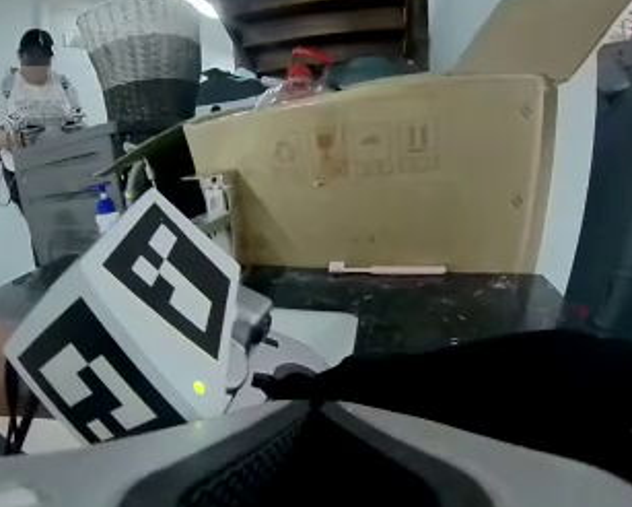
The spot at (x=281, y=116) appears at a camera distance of 39.7 cm.
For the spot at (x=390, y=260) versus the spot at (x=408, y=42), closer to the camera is the spot at (x=390, y=260).
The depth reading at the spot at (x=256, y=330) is 14.4 cm.
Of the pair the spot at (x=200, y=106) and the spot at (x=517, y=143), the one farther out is the spot at (x=200, y=106).
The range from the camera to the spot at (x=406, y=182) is 40.1 cm.
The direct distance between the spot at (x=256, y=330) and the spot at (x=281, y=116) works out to 33.7 cm.
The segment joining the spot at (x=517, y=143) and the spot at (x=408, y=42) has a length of 208.9 cm.
